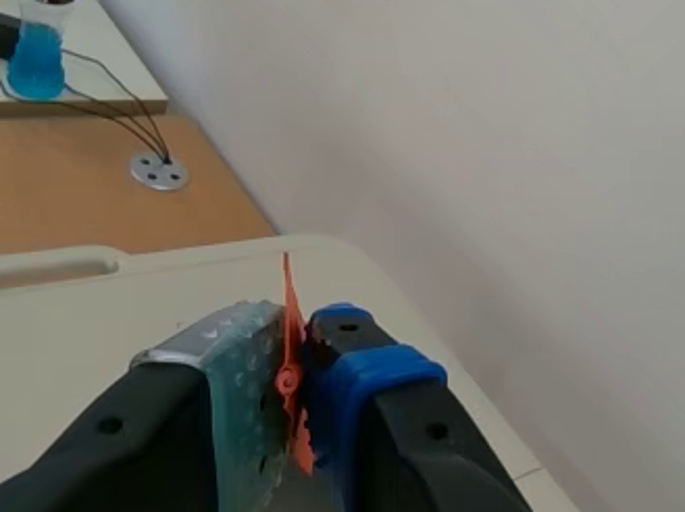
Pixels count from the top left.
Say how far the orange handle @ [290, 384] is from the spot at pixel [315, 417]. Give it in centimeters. 0.7
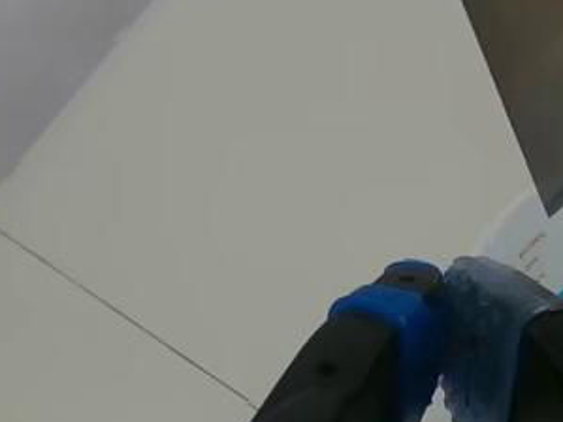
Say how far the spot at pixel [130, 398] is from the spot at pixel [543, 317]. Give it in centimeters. 28.6
